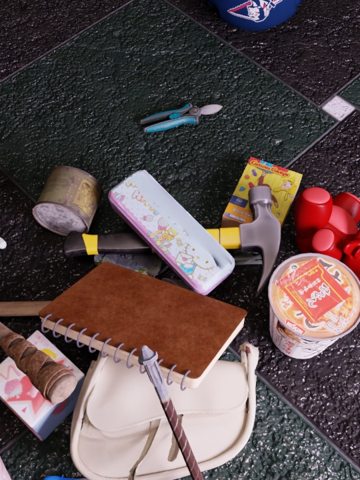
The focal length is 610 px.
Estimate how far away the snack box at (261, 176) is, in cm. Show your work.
Opposite edges: (254, 157), (222, 227)
Actual size: about 12.3 cm
Apparent size = sqrt((254 - 222)^2 + (227 - 157)^2) = 77 px
Depth = focal length * actual size / apparent size = 610 * 12.3 / 77 = 97.4 cm
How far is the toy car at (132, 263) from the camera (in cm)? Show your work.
Opposite edges: (94, 256), (159, 271)
Actual size: about 10.2 cm
Apparent size = sqrt((159 - 94)^2 + (271 - 256)^2) = 67 px
Depth = focal length * actual size / apparent size = 610 * 10.2 / 67 = 92.9 cm
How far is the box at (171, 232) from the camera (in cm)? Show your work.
Opposite edges: (121, 182), (221, 281)
Actual size: about 20.3 cm
Apparent size = sqrt((221 - 121)^2 + (281 - 182)^2) = 141 px
Depth = focal length * actual size / apparent size = 610 * 20.3 / 141 = 87.8 cm
